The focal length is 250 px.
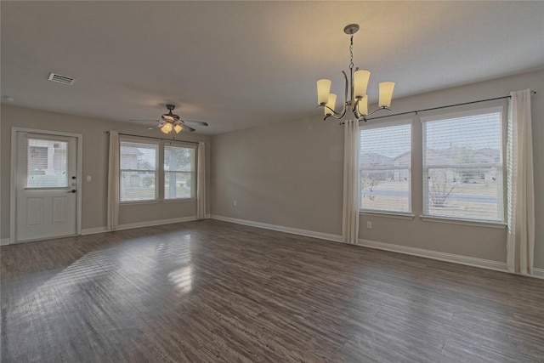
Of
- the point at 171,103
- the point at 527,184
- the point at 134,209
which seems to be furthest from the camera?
the point at 134,209

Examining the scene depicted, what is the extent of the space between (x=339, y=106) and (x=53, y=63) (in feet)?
14.5

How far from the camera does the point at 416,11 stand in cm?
210

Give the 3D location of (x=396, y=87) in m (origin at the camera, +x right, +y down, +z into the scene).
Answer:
(1.93, -1.45, 3.83)

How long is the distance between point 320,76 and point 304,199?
290 centimetres

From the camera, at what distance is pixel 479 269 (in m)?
3.48

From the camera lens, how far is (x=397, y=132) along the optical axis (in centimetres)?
443

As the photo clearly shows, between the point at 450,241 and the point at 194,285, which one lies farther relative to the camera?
the point at 450,241

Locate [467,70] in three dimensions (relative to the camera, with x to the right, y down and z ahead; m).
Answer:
(2.57, -1.45, 3.24)

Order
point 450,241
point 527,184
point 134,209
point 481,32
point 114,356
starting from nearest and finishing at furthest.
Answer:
1. point 114,356
2. point 481,32
3. point 527,184
4. point 450,241
5. point 134,209

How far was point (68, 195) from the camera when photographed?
5.39 m

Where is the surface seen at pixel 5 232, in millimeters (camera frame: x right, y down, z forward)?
(-5039, 964, 4668)

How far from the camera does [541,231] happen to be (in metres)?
3.20

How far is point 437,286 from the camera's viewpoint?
295 cm

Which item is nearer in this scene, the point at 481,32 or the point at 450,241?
the point at 481,32

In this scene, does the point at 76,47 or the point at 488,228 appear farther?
the point at 488,228

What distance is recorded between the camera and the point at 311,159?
5.53 meters

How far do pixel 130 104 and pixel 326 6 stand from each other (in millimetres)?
4041

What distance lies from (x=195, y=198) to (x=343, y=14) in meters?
6.57

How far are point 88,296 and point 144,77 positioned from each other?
2789 mm

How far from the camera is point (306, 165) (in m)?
5.63

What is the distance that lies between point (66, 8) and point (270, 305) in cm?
320

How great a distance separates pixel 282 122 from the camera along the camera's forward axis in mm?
6086
